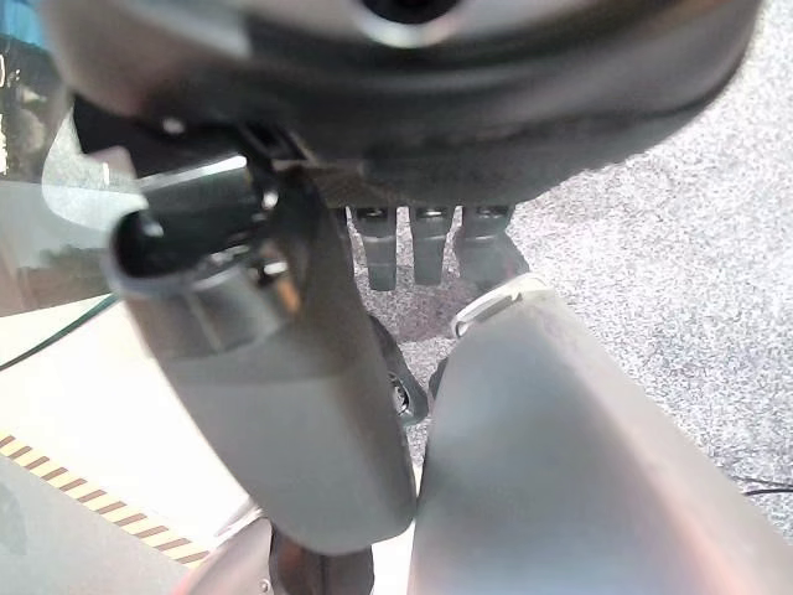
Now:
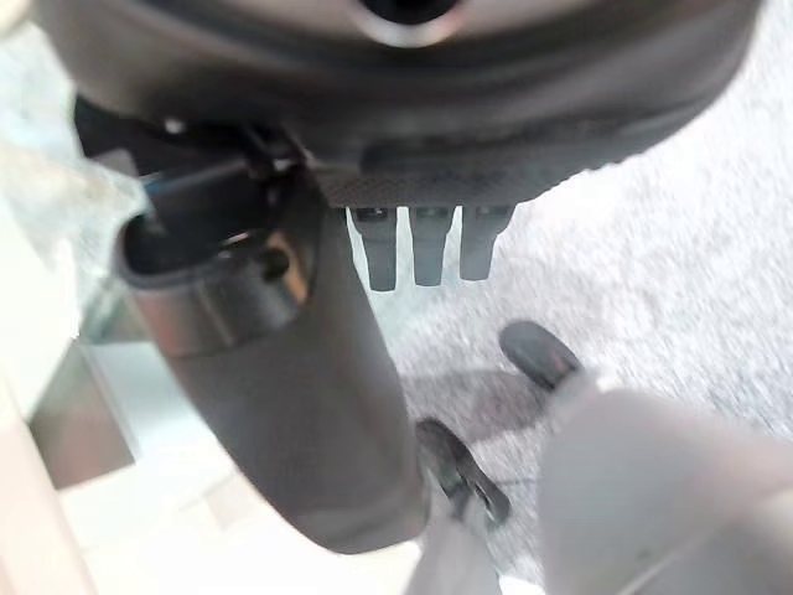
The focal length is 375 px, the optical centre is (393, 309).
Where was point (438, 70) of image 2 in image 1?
on the gripper
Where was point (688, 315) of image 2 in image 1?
[659, 252]
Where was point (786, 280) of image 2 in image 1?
[777, 230]
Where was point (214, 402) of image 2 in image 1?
on the gripper
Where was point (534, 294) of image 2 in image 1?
hidden
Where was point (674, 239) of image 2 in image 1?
[673, 161]
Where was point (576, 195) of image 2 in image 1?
hidden
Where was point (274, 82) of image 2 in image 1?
on the gripper
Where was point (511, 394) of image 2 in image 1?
[452, 310]
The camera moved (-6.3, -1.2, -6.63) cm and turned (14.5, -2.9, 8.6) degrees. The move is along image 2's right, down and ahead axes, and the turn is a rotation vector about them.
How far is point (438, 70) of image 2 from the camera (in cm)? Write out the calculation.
Match in image 1: it moves with the camera, so can't triangulate
Estimated depth: about 5.5 cm
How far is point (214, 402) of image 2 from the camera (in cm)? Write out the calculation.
Match in image 1: it moves with the camera, so can't triangulate
Estimated depth: about 6.8 cm
